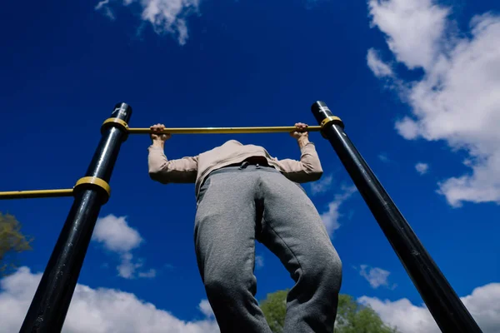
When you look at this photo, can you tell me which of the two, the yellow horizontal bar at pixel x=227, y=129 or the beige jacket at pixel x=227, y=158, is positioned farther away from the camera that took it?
The yellow horizontal bar

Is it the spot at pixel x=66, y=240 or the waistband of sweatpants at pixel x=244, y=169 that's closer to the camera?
The spot at pixel x=66, y=240

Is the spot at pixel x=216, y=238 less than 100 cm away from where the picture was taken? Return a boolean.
False

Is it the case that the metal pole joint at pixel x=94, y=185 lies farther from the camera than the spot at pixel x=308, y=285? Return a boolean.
True

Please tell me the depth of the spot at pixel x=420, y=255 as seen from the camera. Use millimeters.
1776 mm

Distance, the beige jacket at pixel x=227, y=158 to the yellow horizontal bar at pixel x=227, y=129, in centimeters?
53.7 cm

